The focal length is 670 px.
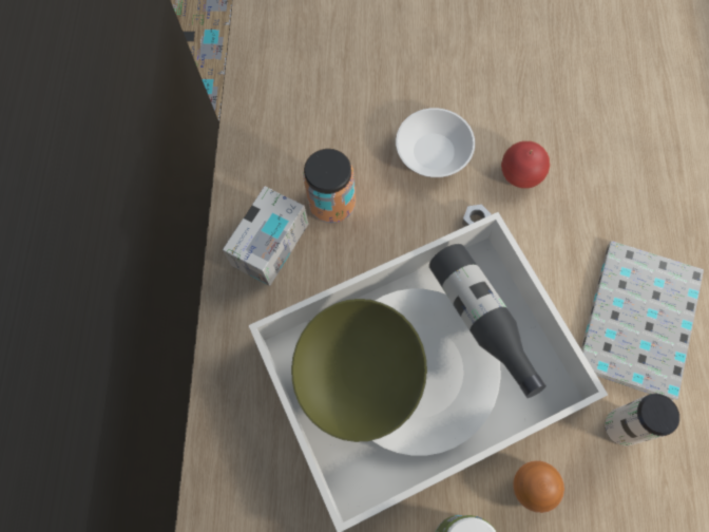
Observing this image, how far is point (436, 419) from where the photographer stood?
0.950 meters

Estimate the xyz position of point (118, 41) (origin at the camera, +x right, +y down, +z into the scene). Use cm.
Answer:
(-38.6, -36.7, 110.7)

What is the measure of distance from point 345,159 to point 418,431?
1.325ft

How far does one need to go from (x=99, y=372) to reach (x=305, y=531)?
0.404 m

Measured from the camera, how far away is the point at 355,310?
92.6 centimetres

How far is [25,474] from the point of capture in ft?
2.731

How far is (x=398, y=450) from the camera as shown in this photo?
3.041 ft

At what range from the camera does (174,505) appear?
144.1cm

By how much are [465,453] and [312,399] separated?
0.230 m

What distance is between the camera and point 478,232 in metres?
1.009

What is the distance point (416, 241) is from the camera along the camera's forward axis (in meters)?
1.060

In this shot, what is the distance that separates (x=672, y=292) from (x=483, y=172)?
1.131ft

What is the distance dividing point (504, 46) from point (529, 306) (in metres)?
0.482

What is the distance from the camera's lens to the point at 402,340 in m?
0.914

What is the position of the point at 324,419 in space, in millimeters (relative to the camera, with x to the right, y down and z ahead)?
(-40, 208, 907)

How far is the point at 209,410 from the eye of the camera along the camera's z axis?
978mm

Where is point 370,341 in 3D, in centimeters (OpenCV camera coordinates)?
(2.3, 10.6, 93.8)
